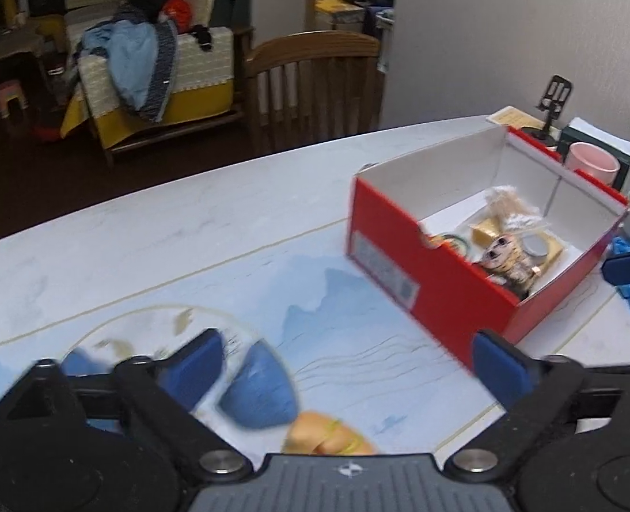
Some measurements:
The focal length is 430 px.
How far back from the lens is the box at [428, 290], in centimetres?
39.2

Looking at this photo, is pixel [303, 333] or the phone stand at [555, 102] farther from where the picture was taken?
phone stand at [555, 102]

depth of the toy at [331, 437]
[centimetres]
29.1

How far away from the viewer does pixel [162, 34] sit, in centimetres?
158.1

